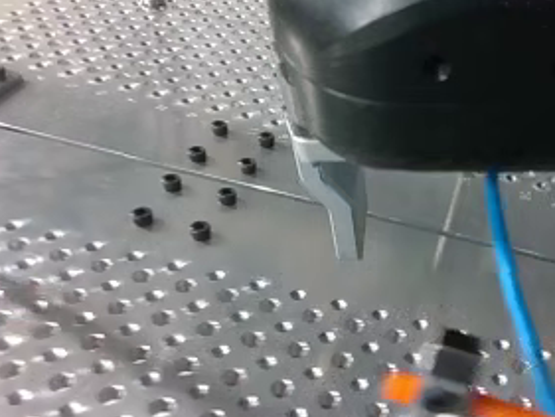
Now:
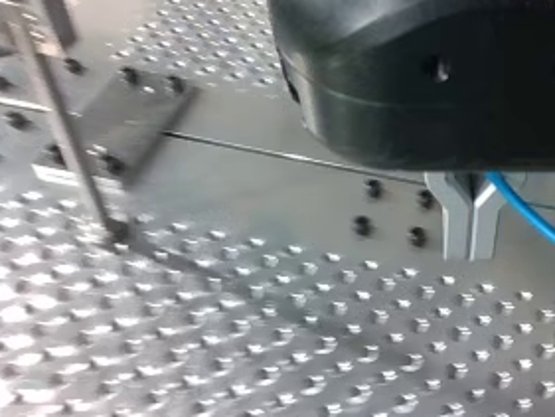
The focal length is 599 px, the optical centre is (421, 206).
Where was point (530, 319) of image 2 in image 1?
[299, 319]
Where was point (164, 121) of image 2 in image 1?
out of view
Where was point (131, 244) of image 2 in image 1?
out of view
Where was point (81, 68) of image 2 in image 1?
out of view
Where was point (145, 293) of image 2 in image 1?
out of view
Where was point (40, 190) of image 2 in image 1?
out of view
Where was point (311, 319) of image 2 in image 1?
[50, 303]
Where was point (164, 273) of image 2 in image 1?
out of view
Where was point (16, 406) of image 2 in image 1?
out of view
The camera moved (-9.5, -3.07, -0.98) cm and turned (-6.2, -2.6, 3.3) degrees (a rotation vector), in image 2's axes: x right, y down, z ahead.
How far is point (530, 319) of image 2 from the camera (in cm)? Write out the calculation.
In image 1: (299, 319)
Lens distortion: small
Corrected for the turn = (299, 319) rotated by (6.2, 2.6, -3.3) degrees = (333, 258)
Shift in x = 333 - 530 = -197 px
Pixels from centre = 333 - 421 = -88 px
Depth = (focal length * move right - pixels from centre * move ahead) / shift = (599 * (-9.5) - (-88) * (-0.98)) / (-197) = (-5690.5 - 86.24) / (-197) = -5776.74 / (-197) = 29.3 cm
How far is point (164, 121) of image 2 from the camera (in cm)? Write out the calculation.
In image 1: out of view, so can't triangulate
Depth ~ 36.5 cm
